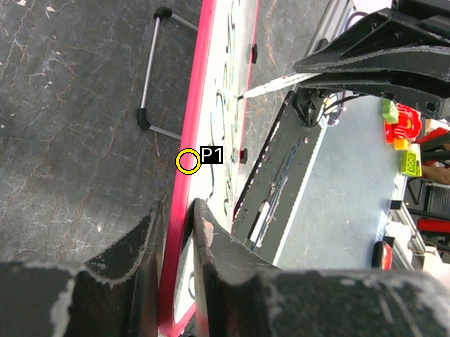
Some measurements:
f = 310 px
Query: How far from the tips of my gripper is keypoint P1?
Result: 0.034 metres
